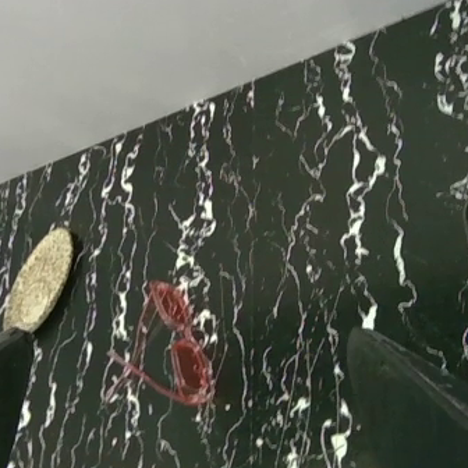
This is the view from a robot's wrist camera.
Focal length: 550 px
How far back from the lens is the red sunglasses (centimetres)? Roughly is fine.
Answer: 57cm
